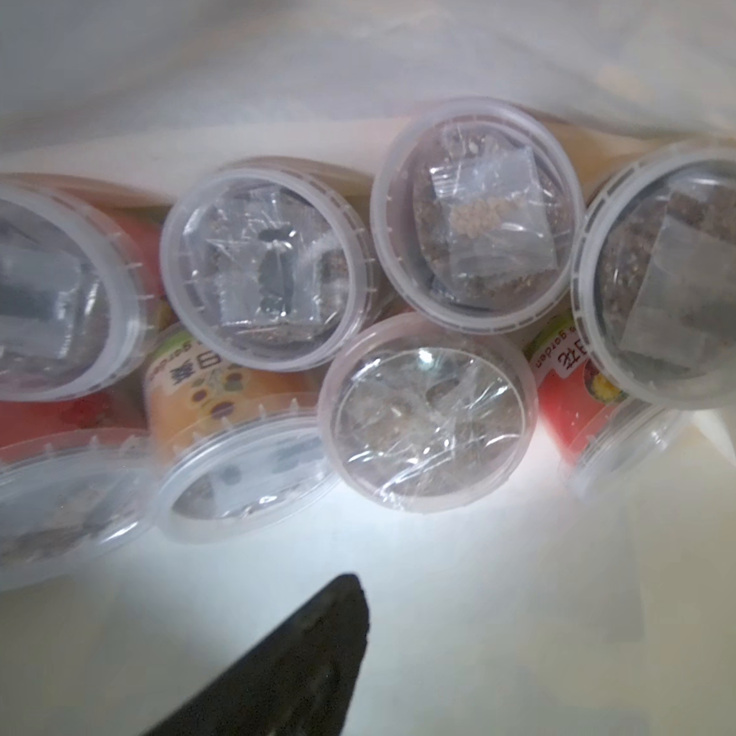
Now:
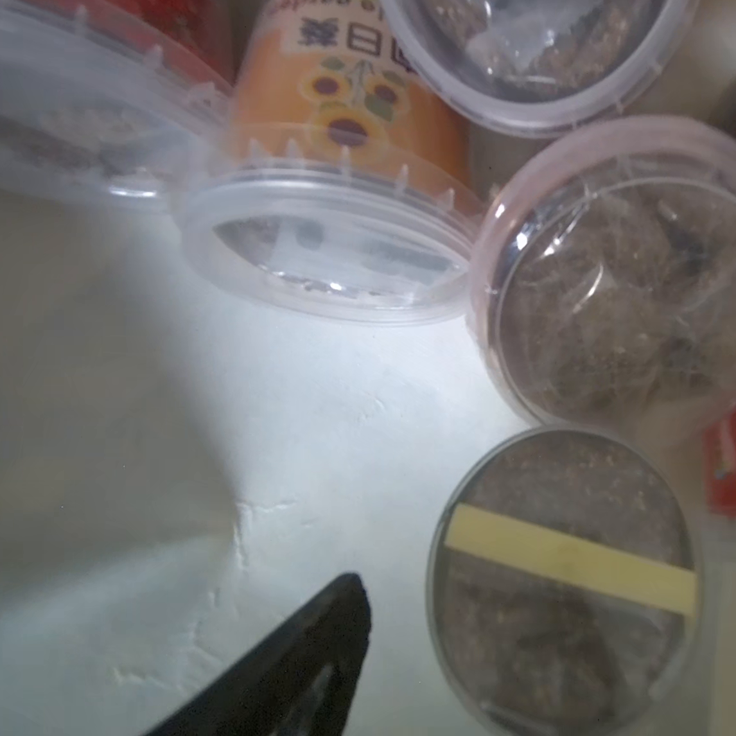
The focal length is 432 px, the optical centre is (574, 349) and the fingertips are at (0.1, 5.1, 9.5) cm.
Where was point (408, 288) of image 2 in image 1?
[314, 469]
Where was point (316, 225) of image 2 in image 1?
[231, 466]
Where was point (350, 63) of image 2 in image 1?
[207, 375]
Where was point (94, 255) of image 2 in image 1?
[105, 594]
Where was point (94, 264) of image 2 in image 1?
[107, 600]
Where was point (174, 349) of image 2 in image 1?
[184, 619]
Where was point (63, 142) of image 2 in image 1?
[61, 529]
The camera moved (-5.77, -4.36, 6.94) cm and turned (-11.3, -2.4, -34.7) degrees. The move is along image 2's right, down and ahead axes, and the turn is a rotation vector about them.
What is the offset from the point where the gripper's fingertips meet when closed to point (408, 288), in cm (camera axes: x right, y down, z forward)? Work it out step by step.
Match in image 1: (314, 469)
Lens distortion: small
With the camera's turn undone = (314, 469) rotated by (11.3, 2.4, 34.7) degrees = (340, 226)
Disparity in x = 340 − 408 = -68 px
Pixels from centre = 340 − 574 = -234 px
Depth = (focal length × move right − pixels from centre × move ahead) ÷ disparity = (432 × (-5.77) − (-234) × 6.94) ÷ (-68) = (-2492.64 − (-1623.96)) ÷ (-68) = -868.68 ÷ (-68) = 12.8 cm
Right of the camera = (x − centre x) × depth ÷ focal length = (408 − 574) × 12.8 ÷ 432 = -4.9 cm
Down from the camera = (y − centre y) × depth ÷ focal length = (288 − 349) × 12.8 ÷ 432 = -1.8 cm
From the fingertips = (right, down, depth) − fingertips = (-4.9, -1.8, 12.8) − (0.1, 5.1, 9.5) = (-5.0, -6.9, 3.3) cm
Between the fingers? no
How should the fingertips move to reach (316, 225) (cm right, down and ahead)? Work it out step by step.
Match in image 1: (231, 466)
Lens distortion: small, but non-square pixels can throw off triangulation
Depth ≈ 9.7 cm
Right of the camera ≈ -5.8 cm
Down from the camera ≈ -2.6 cm
From the fingertips = (right, down, depth) − fingertips = (-5.8, -2.6, 9.7) − (0.1, 5.1, 9.5) = (-5.9, -7.7, 0.2) cm
Between the fingers? no
